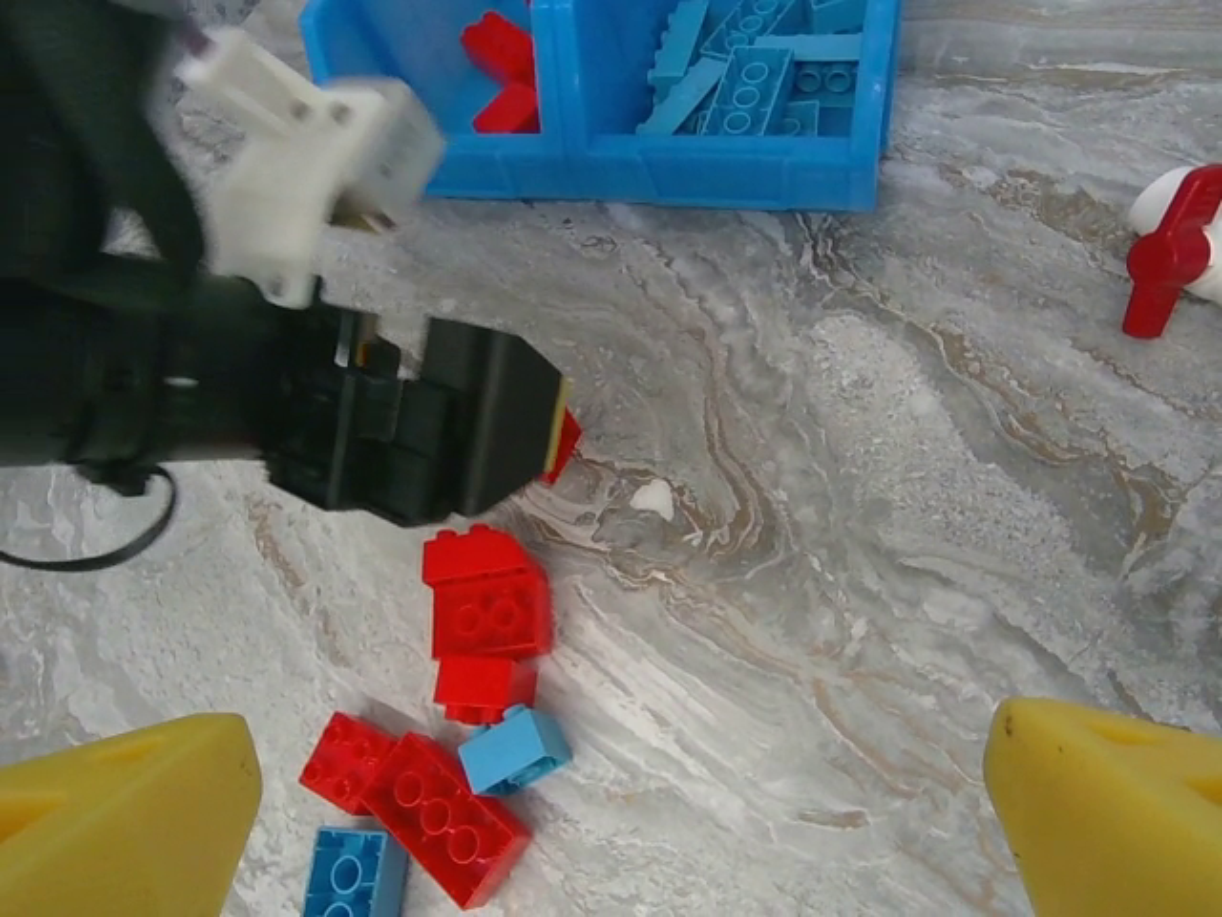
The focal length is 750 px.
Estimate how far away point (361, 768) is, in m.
0.306
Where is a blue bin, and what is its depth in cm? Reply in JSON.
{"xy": [596, 46], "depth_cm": 36.8}
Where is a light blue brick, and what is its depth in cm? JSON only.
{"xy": [757, 81], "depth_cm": 38.4}
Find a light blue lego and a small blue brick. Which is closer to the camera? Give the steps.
Light blue lego: pixel (506, 755), depth ≈ 28.1 cm
Small blue brick: pixel (669, 115), depth ≈ 40.2 cm
Comparison: 28.1 < 40.2
Answer: light blue lego
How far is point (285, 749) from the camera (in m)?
0.338
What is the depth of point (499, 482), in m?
0.241
